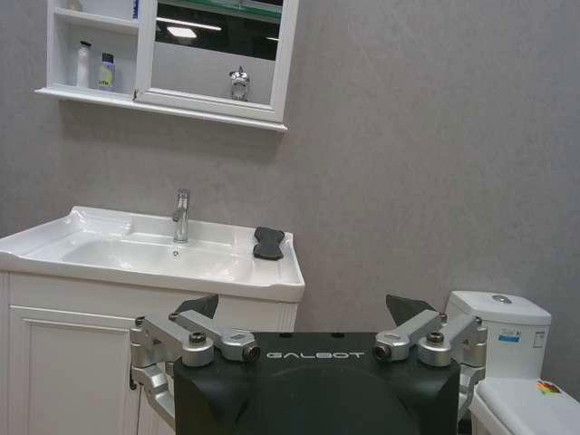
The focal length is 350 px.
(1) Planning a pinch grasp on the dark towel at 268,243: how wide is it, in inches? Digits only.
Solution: 3.2
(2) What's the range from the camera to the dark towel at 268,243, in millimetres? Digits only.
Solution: 1235
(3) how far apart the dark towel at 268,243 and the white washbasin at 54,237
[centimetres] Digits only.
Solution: 67.2
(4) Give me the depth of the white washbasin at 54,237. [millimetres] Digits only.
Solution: 1083
